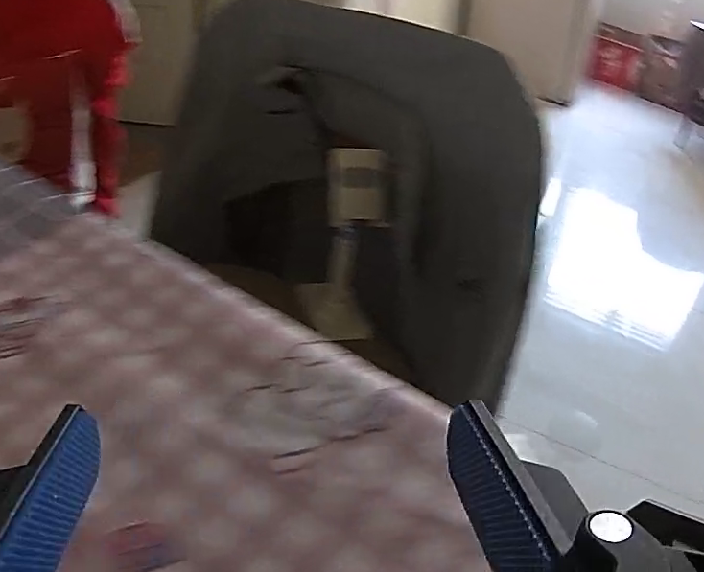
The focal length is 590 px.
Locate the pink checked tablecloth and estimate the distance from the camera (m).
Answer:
(173, 319), 0.309 m

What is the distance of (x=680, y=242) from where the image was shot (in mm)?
2057

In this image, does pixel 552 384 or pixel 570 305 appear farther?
pixel 570 305

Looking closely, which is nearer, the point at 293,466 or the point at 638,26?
the point at 293,466

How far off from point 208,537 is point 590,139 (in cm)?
301.3

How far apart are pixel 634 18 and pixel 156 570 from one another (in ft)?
14.824

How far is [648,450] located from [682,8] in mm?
3640

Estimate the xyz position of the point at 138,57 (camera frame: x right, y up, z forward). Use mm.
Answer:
(-850, 930, 2168)

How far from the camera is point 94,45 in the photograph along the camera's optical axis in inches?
31.27

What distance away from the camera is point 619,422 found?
1.285 metres

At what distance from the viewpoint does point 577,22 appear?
2943 millimetres

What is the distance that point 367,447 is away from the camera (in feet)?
0.850

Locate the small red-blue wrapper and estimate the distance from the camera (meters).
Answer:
(138, 545), 0.203 meters

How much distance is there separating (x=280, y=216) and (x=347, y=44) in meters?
0.278

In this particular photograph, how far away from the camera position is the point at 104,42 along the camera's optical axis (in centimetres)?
79.0

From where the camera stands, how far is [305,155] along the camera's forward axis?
0.765 meters

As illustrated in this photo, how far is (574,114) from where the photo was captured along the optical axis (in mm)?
3096

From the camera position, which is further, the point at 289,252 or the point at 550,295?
the point at 550,295

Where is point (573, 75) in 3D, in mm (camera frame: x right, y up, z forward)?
(1314, 1193, 3124)
